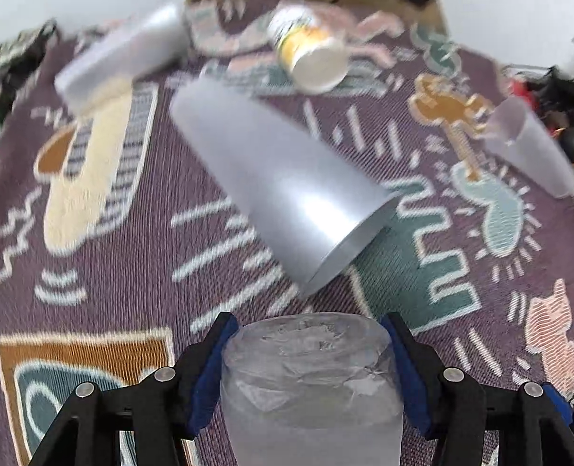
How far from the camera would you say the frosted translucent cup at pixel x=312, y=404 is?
73 millimetres
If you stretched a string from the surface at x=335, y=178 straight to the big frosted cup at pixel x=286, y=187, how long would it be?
26 millimetres
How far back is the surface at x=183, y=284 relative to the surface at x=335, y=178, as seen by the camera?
45 millimetres
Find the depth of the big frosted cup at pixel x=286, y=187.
152 millimetres
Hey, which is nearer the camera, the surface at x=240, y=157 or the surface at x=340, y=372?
The surface at x=340, y=372
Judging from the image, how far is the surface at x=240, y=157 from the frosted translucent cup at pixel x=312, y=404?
141 millimetres
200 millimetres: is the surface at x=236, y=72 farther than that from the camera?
Yes
